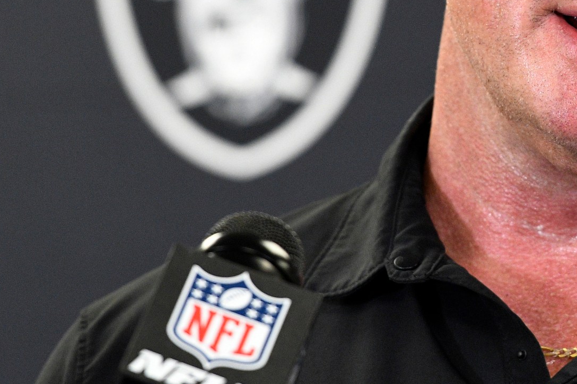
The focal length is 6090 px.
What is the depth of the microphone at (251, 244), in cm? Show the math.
Edge pixels: (200, 244), (302, 282)
Actual span across the view ≈ 4.3 cm
Span in the image = √((302 - 200)² + (282 - 244)²) = 109 px
Depth = focal length × actual span / span in the image = 6090 × 4.3 / 109 = 240.2 cm
